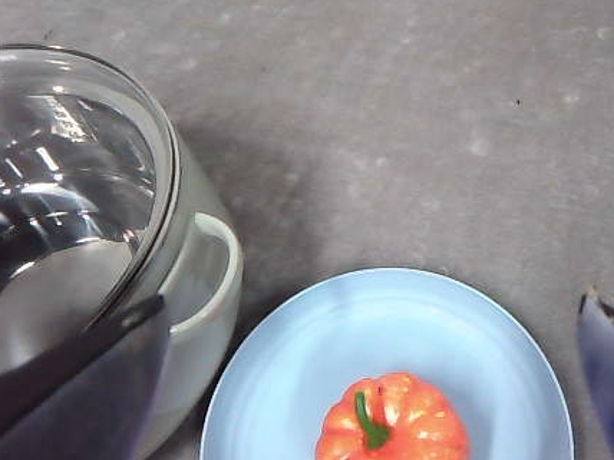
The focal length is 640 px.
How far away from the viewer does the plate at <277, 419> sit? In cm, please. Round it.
Its depth is about 39 centimeters.
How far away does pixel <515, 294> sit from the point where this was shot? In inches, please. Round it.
It's about 16 inches away.
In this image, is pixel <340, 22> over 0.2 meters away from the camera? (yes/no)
Yes.
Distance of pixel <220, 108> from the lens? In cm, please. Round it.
Close to 55 centimeters.
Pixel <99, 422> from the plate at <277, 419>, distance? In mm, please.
They're about 315 millimeters apart.
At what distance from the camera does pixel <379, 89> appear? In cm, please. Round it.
53 centimeters or so.
